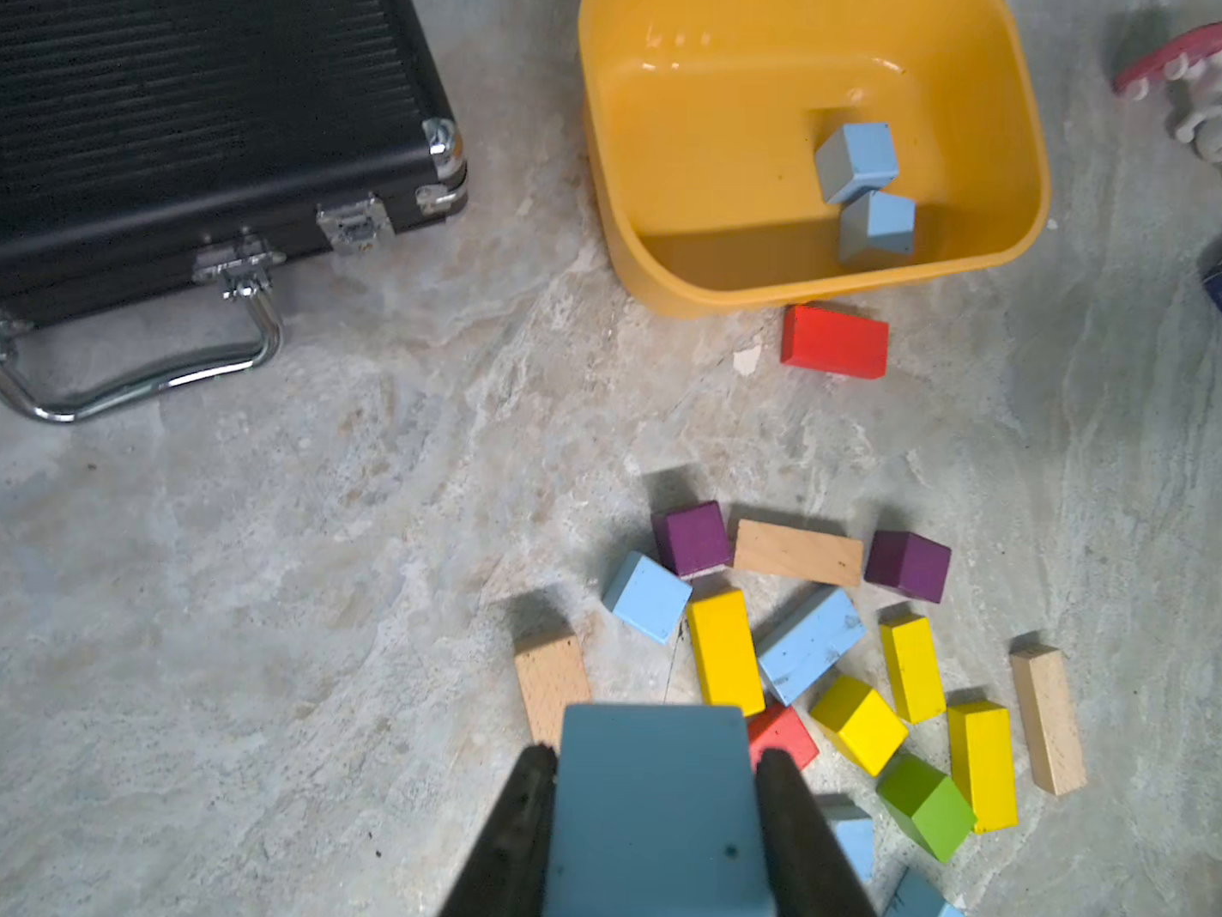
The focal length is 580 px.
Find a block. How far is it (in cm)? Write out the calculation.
Pixel: (655, 871)
Edge pixels: (553, 825), (759, 825)
Size in pixels = 759 - 553 = 206 px
True size ≈ 2.8 cm
Distance from the camera = focal length · true size / size in pixels = 580 · 2.8 / 206 = 7.9 cm
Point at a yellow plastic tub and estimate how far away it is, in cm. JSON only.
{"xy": [747, 45], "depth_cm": 33.3}
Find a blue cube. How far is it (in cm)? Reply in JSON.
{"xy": [856, 160], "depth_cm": 32.0}
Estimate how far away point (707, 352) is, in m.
0.33
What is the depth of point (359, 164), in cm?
22.9
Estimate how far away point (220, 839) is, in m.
0.25
